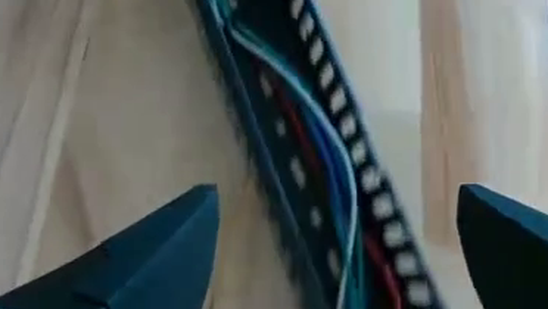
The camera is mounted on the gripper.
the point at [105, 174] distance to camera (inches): 8.9
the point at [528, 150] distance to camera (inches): 10.5
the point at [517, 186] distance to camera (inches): 10.2
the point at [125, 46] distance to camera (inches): 9.9
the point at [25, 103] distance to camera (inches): 9.0
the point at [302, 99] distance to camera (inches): 9.6
